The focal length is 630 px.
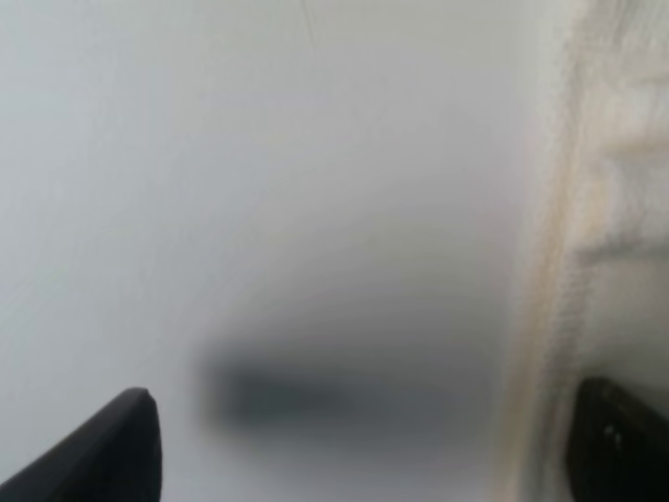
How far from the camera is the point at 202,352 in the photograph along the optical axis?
0.13 m

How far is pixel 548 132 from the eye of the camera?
0.360 feet

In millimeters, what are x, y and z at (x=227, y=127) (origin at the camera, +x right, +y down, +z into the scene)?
(-19, -21, 112)

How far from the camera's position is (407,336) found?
0.12m

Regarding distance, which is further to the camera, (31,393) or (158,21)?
(31,393)

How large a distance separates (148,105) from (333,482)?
0.276 feet

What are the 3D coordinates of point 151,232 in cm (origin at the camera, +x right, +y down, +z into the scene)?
(-3.4, -0.3, 11.9)

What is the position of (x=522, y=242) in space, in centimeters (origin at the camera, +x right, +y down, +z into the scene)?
(3.4, -0.1, 11.6)

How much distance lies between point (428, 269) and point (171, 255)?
0.05 meters

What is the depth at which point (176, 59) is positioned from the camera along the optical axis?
10.8 cm

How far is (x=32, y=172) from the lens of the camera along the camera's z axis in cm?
11.6

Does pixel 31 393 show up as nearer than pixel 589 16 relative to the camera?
No

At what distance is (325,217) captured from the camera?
116mm

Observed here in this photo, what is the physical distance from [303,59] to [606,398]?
0.07 meters

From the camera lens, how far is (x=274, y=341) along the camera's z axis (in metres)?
0.12

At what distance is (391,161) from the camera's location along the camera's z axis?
0.11 metres

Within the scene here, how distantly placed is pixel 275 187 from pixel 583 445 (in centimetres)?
6.8

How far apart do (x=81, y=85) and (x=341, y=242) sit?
0.173 ft

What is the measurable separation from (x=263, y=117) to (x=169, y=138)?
1.7cm

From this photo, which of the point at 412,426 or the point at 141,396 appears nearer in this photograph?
the point at 141,396

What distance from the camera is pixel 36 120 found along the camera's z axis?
0.370 feet
